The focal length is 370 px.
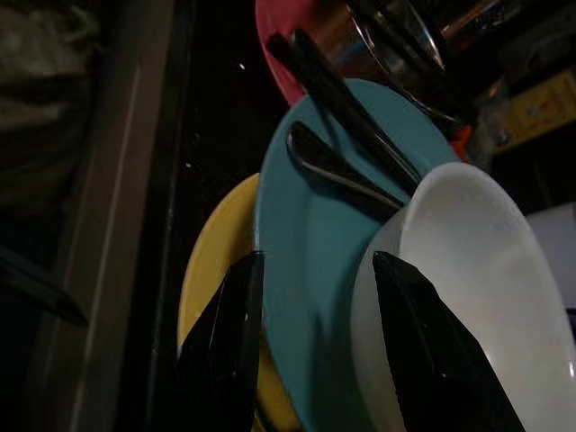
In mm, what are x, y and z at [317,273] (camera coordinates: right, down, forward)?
(13, 29, 164)

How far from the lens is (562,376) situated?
180 millimetres

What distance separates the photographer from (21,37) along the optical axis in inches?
23.60

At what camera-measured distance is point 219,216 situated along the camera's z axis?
0.179m

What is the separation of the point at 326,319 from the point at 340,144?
8.6 cm

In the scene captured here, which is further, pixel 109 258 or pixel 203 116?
pixel 109 258

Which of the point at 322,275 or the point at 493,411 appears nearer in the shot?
the point at 493,411

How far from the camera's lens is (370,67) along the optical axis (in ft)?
0.873

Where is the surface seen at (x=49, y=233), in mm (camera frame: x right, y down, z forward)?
(-557, 59, 841)

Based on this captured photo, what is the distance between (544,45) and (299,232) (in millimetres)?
466

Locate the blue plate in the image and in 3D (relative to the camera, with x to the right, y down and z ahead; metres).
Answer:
(315, 261), at (0.012, 0.024, 0.166)

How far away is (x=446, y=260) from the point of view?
205mm

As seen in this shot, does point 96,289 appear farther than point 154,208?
Yes

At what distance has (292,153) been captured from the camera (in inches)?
5.90

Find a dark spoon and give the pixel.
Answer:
(338, 170)

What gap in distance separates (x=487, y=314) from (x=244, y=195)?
152 millimetres

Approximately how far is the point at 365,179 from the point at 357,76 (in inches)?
4.65

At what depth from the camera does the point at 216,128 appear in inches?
8.52

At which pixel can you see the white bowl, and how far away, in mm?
[468, 288], 207 mm

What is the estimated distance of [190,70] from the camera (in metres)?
0.219
